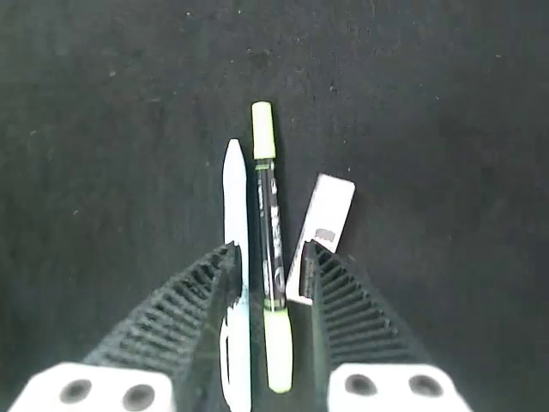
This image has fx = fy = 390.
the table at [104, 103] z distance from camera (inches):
7.7
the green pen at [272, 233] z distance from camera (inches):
7.4
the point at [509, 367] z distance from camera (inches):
7.9
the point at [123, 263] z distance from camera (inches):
7.9
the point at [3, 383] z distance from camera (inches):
8.0
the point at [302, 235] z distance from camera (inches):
7.7
